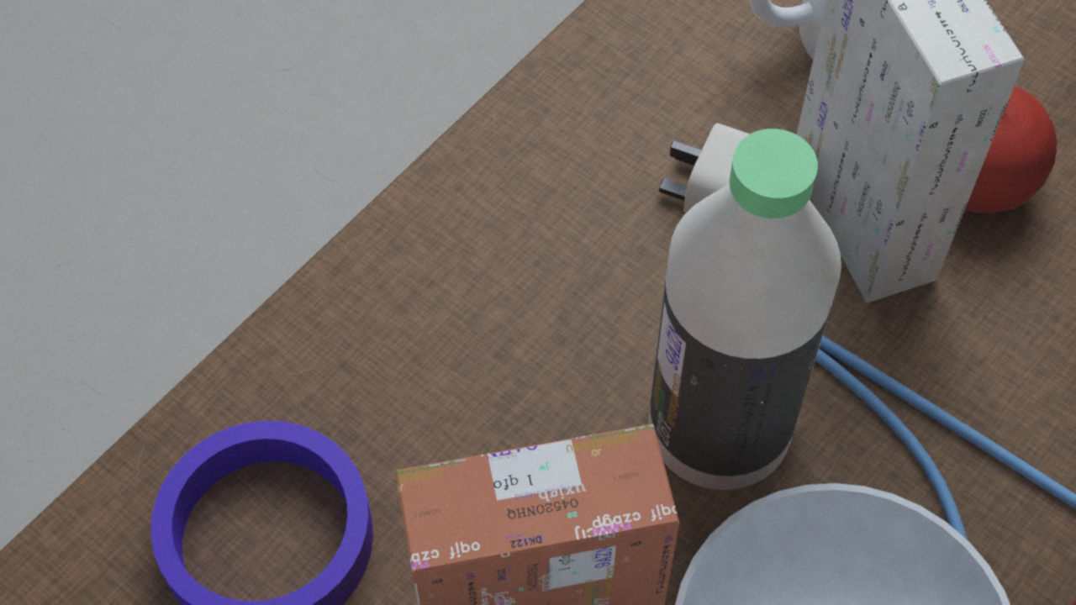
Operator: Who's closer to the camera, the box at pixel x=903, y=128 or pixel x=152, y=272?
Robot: the box at pixel x=903, y=128
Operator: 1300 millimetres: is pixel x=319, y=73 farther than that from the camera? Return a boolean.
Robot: true
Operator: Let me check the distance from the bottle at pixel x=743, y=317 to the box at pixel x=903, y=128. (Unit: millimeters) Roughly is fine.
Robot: about 134 millimetres
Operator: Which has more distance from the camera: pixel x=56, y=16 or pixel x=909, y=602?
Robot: pixel x=56, y=16
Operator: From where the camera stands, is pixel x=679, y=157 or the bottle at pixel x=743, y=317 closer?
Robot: the bottle at pixel x=743, y=317
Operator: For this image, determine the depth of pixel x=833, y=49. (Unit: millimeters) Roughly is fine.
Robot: about 733 millimetres
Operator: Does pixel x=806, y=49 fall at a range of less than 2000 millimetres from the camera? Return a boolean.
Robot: true
